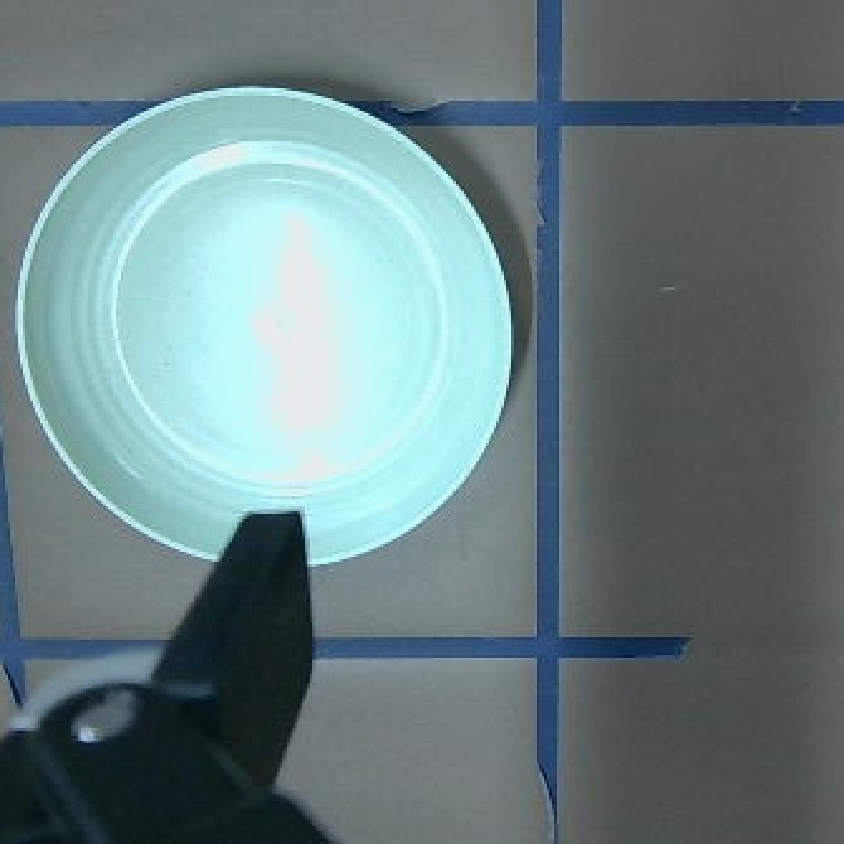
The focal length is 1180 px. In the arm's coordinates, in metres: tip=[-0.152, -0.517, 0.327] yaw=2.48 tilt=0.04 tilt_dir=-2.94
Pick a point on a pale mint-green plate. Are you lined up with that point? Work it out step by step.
Pale mint-green plate: at (265, 303)
Where the gripper would land: (602, 206)
Gap right in the picture ≈ -0.138 m
Gap up in the picture ≈ -0.036 m
Picture right, in the arm's axes = (cos(yaw), sin(yaw)) = (cos(2.48), sin(2.48)) = (-0.789, 0.614)
Picture up, in the arm's axes = (-sin(yaw), cos(yaw)) = (-0.614, -0.789)
Move = gap right × picture right + gap up × picture up = -0.138 × (-0.789, 0.614) + (-0.036) × (-0.614, -0.789) = (0.131, -0.056) m
New position = tip + move = (-0.152, -0.517) + (0.131, -0.056) = (-0.021, -0.573) m
Length of the move = √(0.131² + (-0.056)²) = 0.142 m
Lined up (within 0.02 m)? 0.142 ≥ 0.02, so no
